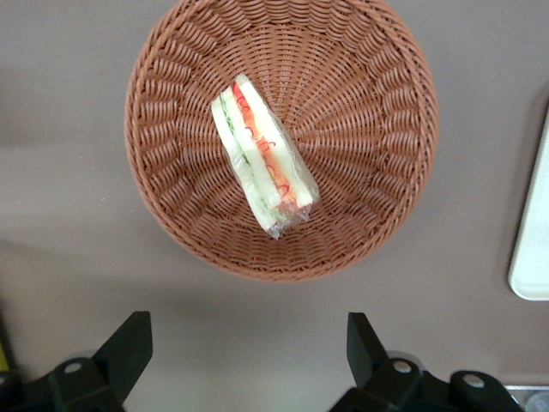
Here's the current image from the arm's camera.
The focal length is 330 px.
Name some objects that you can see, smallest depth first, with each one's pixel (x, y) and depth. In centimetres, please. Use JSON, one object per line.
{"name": "wrapped sandwich", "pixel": [278, 187], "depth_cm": 26.2}
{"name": "brown wicker basket", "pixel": [351, 84], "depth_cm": 33.2}

